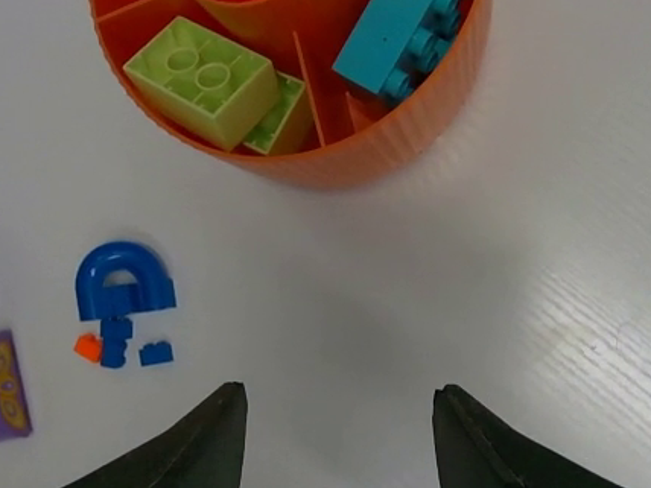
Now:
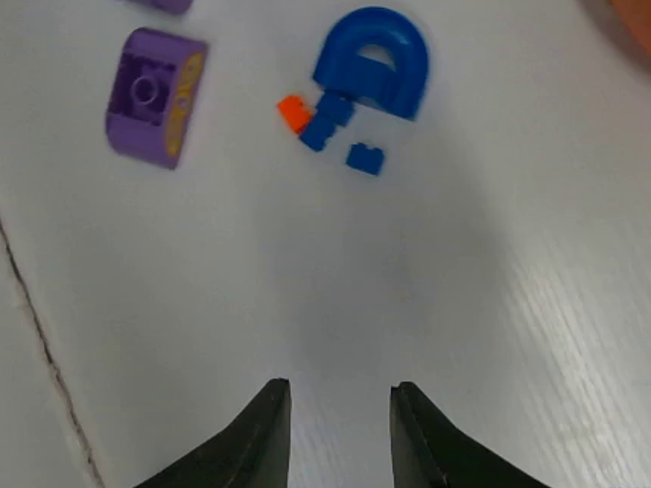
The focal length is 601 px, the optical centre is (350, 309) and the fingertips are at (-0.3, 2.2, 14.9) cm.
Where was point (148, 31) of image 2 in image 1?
out of view
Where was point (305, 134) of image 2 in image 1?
[104, 359]
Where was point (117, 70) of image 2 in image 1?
out of view
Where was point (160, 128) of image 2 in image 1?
out of view
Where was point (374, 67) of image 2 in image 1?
[120, 289]
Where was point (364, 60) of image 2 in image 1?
[110, 287]
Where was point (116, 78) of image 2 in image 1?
out of view
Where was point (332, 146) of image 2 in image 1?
[130, 357]
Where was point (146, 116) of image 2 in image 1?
out of view
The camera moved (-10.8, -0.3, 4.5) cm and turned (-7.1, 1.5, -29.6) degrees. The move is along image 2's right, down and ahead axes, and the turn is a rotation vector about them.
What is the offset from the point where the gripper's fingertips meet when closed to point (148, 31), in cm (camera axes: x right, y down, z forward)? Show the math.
Match in image 1: out of view, so can't triangulate
Depth by eye ≈ 28.1 cm
Right of the camera ≈ -9.6 cm
Down from the camera ≈ -13.2 cm
Offset = (right, down, depth) - fingertips = (-9.6, -13.2, 28.1) - (-0.3, 2.2, 14.9) = (-9.3, -15.4, 13.2) cm
Would the fingertips close on that exact spot? no
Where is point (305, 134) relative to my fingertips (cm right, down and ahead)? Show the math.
Match in image 1: (104, 359)
Lens distortion: small
With the camera's turn undone = (104, 359) rotated by (7.1, -1.5, 29.6) degrees = (110, 153)
Disparity in x = 110 - 305 = -195 px
Pixels from centre = 110 - 350 = -240 px
Depth = (focal length * move right - pixels from centre * move ahead) / disparity = (601 * (-10.8) - (-240) * 4.5) / (-195) = (-6490.8 - (-1080)) / (-195) = -5410.8 / (-195) = 27.7 cm
Right of the camera = (x - centre x) * depth / focal length = (305 - 350) * 27.7 / 601 = -2.1 cm
Down from the camera = (y - centre y) * depth / focal length = (134 - 309) * 27.7 / 601 = -8.1 cm
Offset = (right, down, depth) - fingertips = (-2.1, -8.1, 27.7) - (-0.3, 2.2, 14.9) = (-1.8, -10.3, 12.8) cm
Would the fingertips close on that exact spot? no
